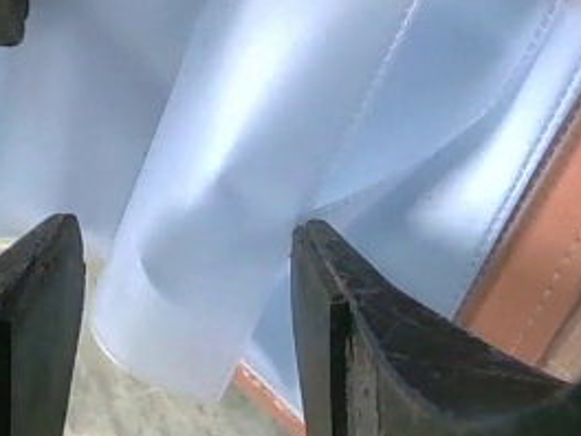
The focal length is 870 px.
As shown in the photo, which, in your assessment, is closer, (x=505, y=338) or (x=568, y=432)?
(x=568, y=432)

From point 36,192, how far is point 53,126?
0.02 m

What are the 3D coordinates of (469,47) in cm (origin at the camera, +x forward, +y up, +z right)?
(13.7, 2.7, 2.8)

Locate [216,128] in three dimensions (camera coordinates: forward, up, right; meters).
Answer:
(0.155, 0.016, -0.013)

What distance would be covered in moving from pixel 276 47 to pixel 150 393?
101 mm

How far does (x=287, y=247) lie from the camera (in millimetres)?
161

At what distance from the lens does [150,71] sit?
171 mm

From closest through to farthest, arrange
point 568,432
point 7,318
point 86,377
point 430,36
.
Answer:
point 568,432
point 7,318
point 430,36
point 86,377

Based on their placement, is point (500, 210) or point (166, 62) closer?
point (500, 210)

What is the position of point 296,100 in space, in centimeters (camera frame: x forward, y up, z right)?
(14.8, 2.0, 0.1)

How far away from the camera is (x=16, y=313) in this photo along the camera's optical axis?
103 millimetres

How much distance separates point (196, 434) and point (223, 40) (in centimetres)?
9.6

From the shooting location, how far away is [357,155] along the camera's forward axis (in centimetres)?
14.9

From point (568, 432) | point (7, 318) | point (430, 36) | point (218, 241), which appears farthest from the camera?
point (218, 241)

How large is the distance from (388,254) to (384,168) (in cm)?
1.5

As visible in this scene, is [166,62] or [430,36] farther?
[166,62]

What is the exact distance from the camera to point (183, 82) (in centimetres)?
16.3

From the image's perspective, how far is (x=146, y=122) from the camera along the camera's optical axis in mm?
175

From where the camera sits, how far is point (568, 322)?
14.8 cm

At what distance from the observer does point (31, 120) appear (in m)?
0.18

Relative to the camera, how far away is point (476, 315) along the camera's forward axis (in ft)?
0.49

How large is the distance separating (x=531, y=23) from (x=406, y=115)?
2.5 centimetres
